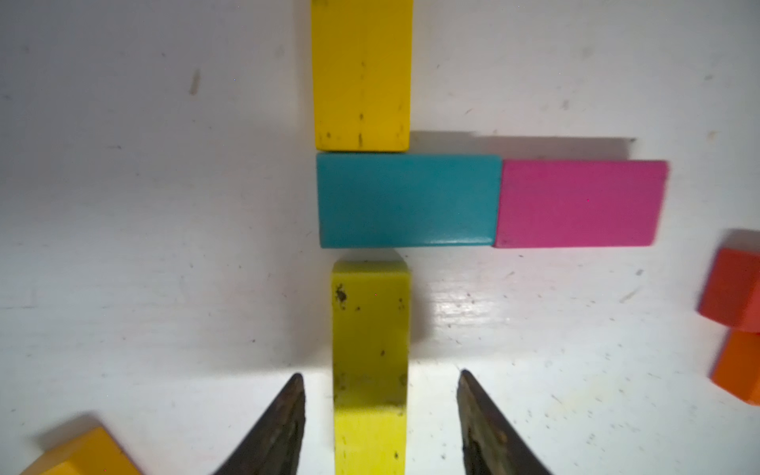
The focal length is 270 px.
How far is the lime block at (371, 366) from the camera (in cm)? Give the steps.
True size ≈ 2.7 cm
Endpoints: (332, 366), (408, 366)
Apparent size = 408 − 332 = 76 px
Distance = focal length × true size ÷ apparent size = 270 × 2.7 ÷ 76 = 9.6 cm
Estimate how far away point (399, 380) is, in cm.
9.8
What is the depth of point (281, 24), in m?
0.086
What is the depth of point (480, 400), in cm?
7.8
